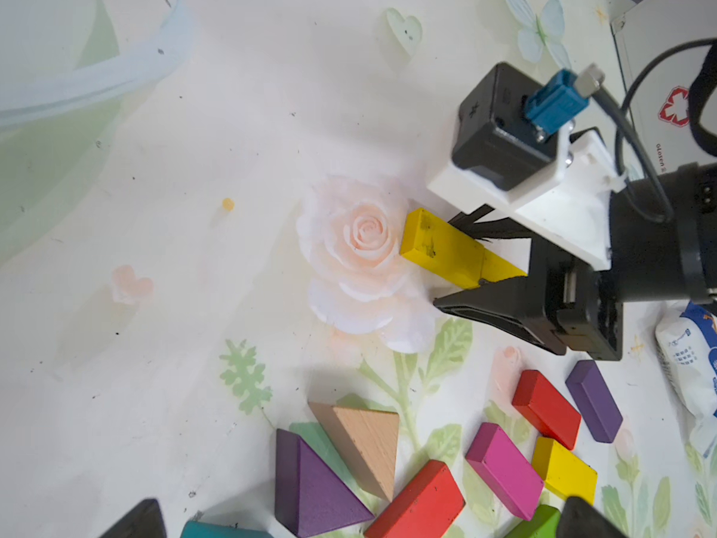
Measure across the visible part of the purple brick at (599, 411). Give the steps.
Actual span ≈ 6.9 cm
Opposite edges: (576, 363), (613, 440)
Apparent span = √((613 − 576)² + (440 − 363)²) = 85 px
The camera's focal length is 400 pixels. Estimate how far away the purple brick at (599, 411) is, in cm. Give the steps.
Depth = focal length × actual span / apparent span = 400 × 6.9 / 85 = 32.5 cm
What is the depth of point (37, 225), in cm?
16.8
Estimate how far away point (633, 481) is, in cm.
37.3
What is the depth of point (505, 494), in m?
0.271
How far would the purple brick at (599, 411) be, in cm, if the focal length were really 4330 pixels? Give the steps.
Depth = focal length × actual span / apparent span = 4330 × 6.9 / 85 = 351.5 cm
